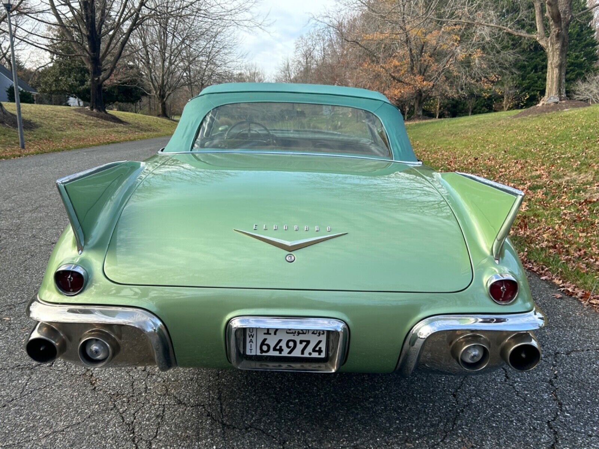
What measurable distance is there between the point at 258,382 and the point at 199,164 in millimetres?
1230

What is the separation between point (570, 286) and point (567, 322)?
0.76 meters

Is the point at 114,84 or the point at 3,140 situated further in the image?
the point at 114,84

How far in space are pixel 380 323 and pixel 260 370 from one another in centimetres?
52

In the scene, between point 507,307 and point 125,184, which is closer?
point 507,307

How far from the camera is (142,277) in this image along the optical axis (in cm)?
167

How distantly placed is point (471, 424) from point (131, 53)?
26734 millimetres

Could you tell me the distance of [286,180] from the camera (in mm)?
2092

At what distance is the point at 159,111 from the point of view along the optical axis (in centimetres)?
3888

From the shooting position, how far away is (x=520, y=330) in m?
1.67

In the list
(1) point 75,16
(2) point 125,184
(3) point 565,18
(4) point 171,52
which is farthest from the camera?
(4) point 171,52

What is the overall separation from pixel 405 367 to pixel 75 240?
142 centimetres

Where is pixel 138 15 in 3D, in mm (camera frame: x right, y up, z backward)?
(-7918, 10290, -21422)

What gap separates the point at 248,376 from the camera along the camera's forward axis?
94.0 inches

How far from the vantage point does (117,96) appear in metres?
40.2

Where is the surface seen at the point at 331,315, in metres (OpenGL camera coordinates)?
(0.12, -0.34, -1.65)

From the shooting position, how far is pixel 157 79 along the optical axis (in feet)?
125

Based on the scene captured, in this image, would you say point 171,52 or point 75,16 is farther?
point 171,52

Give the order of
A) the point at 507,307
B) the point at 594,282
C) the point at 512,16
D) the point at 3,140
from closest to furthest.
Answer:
the point at 507,307 → the point at 594,282 → the point at 3,140 → the point at 512,16

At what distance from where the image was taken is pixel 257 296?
5.37ft

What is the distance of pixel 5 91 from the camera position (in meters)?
45.9

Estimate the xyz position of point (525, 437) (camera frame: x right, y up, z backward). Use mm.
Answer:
(1017, -960, -1959)

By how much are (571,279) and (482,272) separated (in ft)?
8.97
